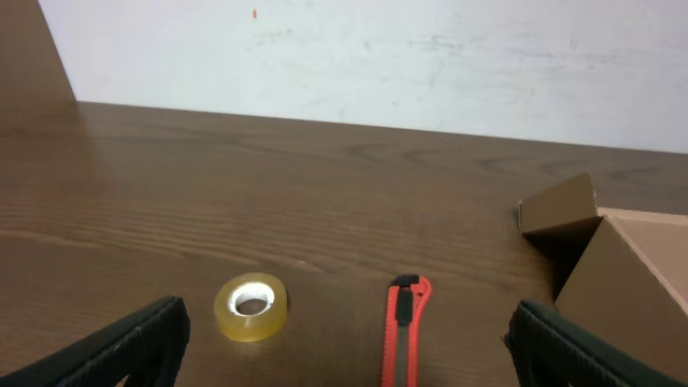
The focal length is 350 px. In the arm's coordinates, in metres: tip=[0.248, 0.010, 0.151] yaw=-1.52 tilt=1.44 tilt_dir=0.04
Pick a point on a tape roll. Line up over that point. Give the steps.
Tape roll: at (254, 285)
Spot straight below the gripper: below the picture
Error right in the picture ~ -0.068 m
Error up in the picture ~ 0.139 m
Picture right, in the arm's axes = (cos(yaw), sin(yaw)) = (cos(-1.52), sin(-1.52)) = (0.051, -0.999)
Picture up, in the arm's axes = (-sin(yaw), cos(yaw)) = (0.999, 0.051)
Move = error right * picture right + error up * picture up = -0.068 * (0.051, -0.999) + 0.139 * (0.999, 0.051) = (0.135, 0.075) m
New position = tip + move = (0.248, 0.010) + (0.135, 0.075) = (0.383, 0.085) m
Length of the move = sqrt(0.135**2 + 0.075**2) = 0.154 m
Lined up to begin with (within 0.02 m)? 0.154 >= 0.02, so no
